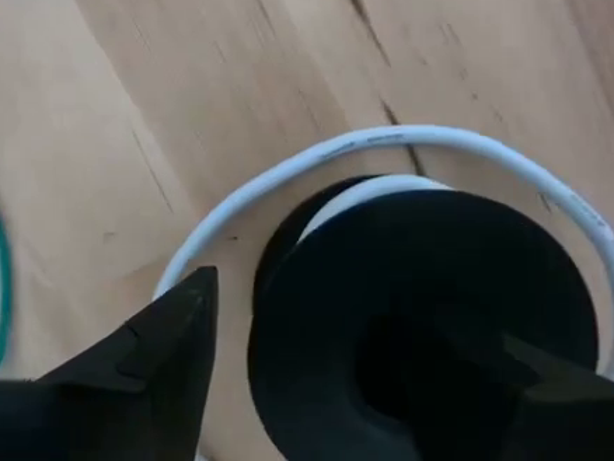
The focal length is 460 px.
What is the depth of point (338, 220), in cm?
8.1
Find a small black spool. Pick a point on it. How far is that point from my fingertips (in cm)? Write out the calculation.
Where the fingertips would meet: pixel (301, 288), depth ≈ 10.9 cm
Small black spool: pixel (425, 250), depth ≈ 8.2 cm
Forward = object depth − fingertip depth = 8.2 − 10.9 = -2.7 cm
Right of the fingertips ≈ 2.0 cm
Down from the fingertips ≈ -1.1 cm
Straight-line distance = √(forward² + right² + down²) = √((-2.7)² + 2.0² + (-1.1)²) = 3.5 cm
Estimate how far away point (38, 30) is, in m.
0.109
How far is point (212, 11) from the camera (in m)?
0.107
